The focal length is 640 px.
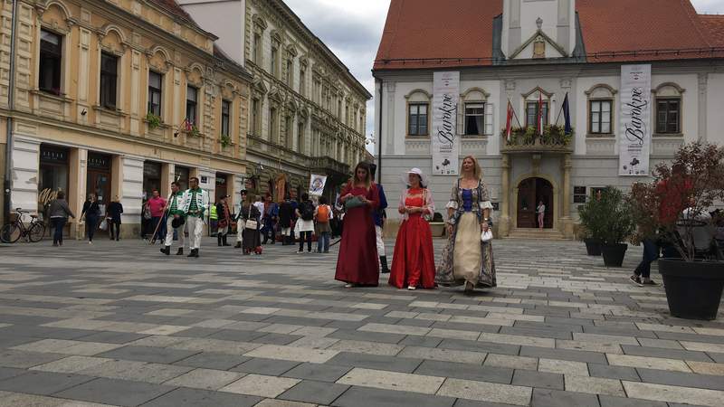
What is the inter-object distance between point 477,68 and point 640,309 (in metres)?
26.1

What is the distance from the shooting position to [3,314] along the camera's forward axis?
6.22 m

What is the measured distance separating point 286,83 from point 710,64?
24948mm

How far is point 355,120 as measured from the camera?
64.2 meters

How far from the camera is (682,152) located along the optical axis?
25.1 ft

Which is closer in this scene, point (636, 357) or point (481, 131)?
point (636, 357)

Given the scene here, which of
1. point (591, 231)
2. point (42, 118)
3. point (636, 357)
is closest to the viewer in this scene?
point (636, 357)

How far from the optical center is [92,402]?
3469mm

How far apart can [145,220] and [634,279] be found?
19198mm

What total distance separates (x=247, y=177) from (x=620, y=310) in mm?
29762

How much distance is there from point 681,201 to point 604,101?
84.3 feet

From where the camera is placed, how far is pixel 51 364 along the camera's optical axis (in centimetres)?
430

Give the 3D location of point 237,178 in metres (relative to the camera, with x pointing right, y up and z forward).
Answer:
(-6.65, 1.33, 34.09)

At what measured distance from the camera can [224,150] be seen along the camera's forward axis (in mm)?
32781

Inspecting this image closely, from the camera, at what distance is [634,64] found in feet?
100

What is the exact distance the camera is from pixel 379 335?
551 cm

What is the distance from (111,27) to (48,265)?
48.1 feet

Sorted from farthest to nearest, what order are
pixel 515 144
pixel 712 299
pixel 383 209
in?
pixel 515 144 > pixel 383 209 > pixel 712 299

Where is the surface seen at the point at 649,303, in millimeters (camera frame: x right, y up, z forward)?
(3688, -1284, 8195)

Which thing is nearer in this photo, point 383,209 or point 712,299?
point 712,299

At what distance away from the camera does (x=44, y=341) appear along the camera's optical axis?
500cm

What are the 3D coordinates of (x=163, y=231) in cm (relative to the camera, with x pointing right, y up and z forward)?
(-635, -91, 2041)

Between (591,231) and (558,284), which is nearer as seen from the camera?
(558,284)
